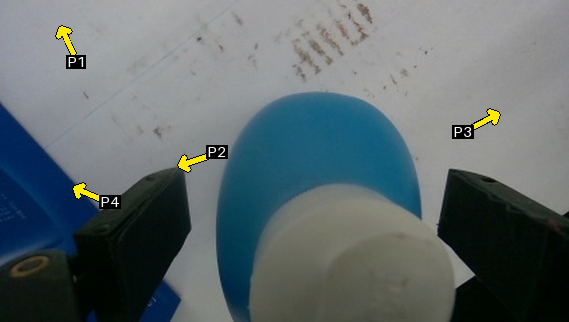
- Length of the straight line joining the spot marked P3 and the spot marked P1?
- Best guess: 34.0 cm.
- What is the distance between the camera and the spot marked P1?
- About 20.8 cm.
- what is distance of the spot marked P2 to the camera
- The depth is 22.6 cm.
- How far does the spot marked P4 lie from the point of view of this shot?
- The spot marked P4 sits about 21.9 cm away.
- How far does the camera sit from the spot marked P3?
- Approximately 23.6 cm.
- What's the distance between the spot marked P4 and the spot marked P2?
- The distance is about 8.0 cm.
